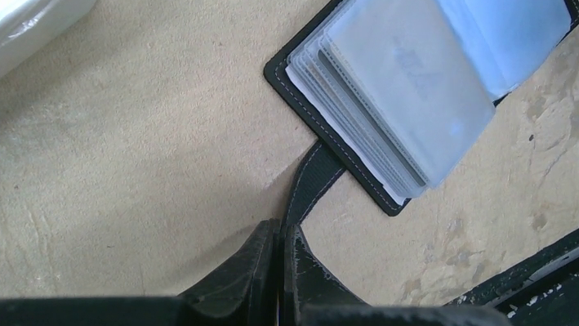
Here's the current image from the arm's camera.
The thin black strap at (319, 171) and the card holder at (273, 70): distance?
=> 51 mm.
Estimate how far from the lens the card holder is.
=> 150 mm.
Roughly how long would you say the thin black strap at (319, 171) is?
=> 35 mm.
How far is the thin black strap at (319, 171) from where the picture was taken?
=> 169 mm.
